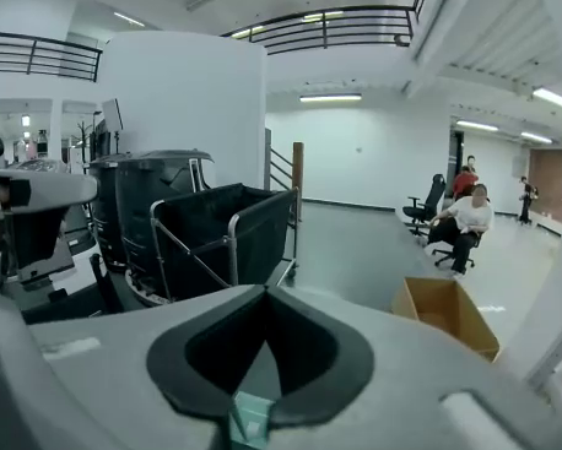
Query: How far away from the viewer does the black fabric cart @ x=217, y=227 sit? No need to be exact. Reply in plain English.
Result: Its depth is about 0.7 metres.
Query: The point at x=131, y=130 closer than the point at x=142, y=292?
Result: No
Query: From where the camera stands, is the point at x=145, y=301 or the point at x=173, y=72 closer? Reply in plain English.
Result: It's the point at x=145, y=301.
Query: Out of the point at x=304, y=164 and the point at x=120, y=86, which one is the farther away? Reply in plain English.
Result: The point at x=304, y=164 is further.
